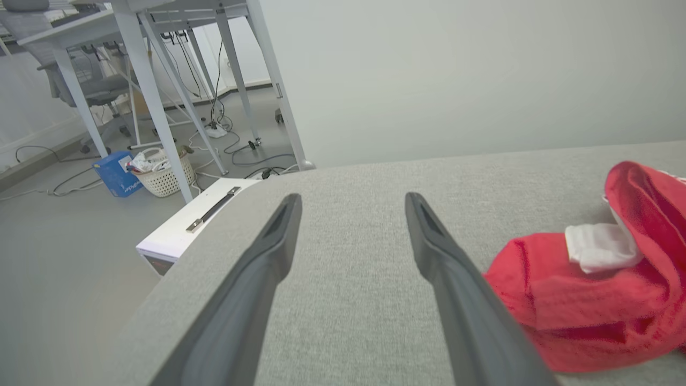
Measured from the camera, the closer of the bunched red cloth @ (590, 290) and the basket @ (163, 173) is the bunched red cloth.
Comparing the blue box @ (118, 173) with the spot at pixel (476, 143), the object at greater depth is the blue box @ (118, 173).
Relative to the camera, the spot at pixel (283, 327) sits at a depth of 20.8 cm.
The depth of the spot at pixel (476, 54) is 48.7 cm.
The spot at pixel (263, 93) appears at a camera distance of 271.4 cm.
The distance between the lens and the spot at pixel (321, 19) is 50.8 cm.
